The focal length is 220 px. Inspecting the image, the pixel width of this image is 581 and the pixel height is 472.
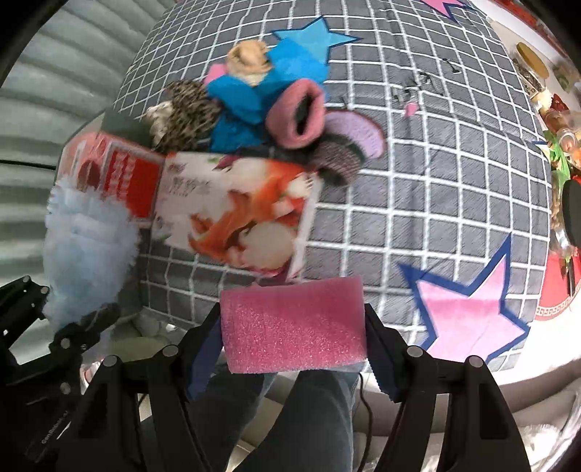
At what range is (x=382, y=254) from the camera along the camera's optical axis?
0.679 ft

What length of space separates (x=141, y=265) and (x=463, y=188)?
0.42m

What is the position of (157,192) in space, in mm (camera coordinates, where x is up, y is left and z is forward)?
(55, 137, 192)

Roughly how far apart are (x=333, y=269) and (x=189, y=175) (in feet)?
0.53

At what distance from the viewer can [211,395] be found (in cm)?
34.2

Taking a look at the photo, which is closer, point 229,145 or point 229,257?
point 229,257

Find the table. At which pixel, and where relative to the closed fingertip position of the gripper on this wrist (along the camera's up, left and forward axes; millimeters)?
(454, 163), offset (127, -174, 54)

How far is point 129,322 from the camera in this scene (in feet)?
3.10

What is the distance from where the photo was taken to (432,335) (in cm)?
19.2

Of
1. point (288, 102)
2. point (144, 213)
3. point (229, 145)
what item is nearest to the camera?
point (288, 102)

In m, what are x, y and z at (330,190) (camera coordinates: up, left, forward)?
(0.057, -0.038, 0.216)

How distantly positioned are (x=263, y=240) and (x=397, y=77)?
247 mm

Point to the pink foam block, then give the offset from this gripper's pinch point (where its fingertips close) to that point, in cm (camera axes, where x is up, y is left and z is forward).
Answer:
(294, 327), offset (0.1, 0.0, -3.5)

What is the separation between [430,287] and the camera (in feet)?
0.64

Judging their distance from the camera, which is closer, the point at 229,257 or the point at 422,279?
the point at 229,257

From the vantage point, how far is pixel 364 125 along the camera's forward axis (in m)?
0.16

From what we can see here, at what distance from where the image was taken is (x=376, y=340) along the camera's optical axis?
0.277 feet

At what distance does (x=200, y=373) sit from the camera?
0.07m

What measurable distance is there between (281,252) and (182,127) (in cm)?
16.6
